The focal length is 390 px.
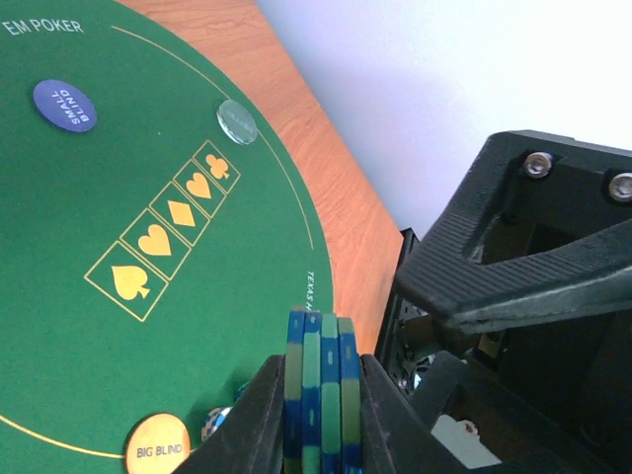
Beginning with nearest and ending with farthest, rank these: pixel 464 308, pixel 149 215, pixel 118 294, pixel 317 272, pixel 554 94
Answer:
pixel 464 308 < pixel 118 294 < pixel 149 215 < pixel 317 272 < pixel 554 94

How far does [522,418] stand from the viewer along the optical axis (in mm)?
130

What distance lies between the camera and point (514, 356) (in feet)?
0.473

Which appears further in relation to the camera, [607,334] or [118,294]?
[118,294]

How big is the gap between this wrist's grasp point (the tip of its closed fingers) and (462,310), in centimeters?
4.2

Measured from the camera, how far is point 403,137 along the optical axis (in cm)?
77.7

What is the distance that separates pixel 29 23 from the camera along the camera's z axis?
320 mm

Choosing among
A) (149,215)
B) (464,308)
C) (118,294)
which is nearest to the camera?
(464,308)

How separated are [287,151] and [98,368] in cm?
39.8

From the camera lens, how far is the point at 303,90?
2.335ft

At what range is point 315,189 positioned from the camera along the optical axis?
60.6cm

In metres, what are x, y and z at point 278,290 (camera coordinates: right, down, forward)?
(-0.039, 0.060, 0.445)

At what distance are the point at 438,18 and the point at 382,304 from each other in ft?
1.627

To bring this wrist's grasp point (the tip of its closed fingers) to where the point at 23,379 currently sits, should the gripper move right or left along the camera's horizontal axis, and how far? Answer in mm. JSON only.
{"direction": "left", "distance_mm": 175}

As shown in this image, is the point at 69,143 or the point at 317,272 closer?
the point at 69,143

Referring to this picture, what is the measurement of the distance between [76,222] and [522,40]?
0.700 metres

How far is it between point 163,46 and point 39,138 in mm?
214

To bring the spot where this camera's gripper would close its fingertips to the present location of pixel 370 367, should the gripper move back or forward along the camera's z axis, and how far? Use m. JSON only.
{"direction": "back", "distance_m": 0.017}

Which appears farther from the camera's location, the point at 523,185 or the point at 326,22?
the point at 326,22

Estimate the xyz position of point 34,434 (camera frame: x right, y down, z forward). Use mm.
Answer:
(-164, 115, 224)

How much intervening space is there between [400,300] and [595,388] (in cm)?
56.1

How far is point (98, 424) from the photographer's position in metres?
0.251

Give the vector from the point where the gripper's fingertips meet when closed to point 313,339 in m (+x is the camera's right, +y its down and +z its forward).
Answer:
(-0.001, -0.015, -0.020)

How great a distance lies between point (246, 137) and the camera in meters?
0.501

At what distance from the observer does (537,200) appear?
111 mm

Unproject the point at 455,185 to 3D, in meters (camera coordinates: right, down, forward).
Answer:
(0.294, -0.109, 0.794)

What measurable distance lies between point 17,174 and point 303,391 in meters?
0.297
